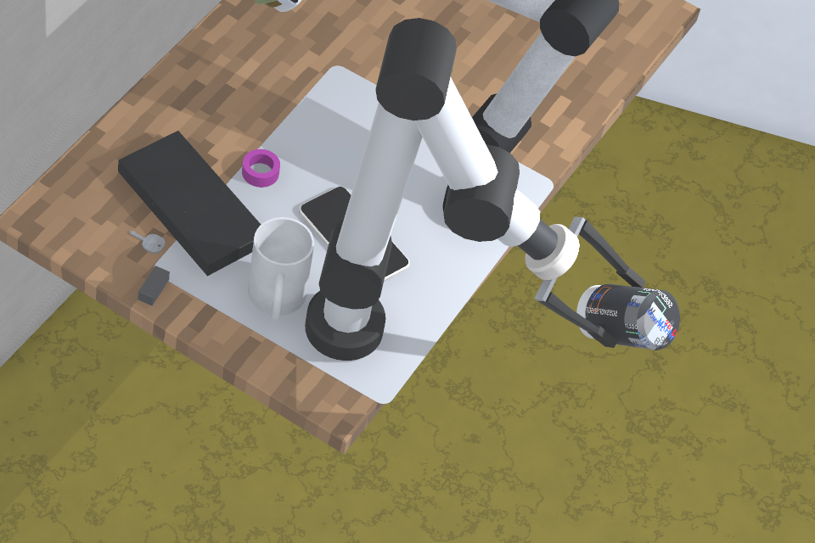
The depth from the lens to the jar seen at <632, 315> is 2.63 meters.
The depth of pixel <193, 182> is 2.89 meters.
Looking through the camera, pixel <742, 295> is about 3.97 meters away.
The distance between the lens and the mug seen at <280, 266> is 2.73 meters.
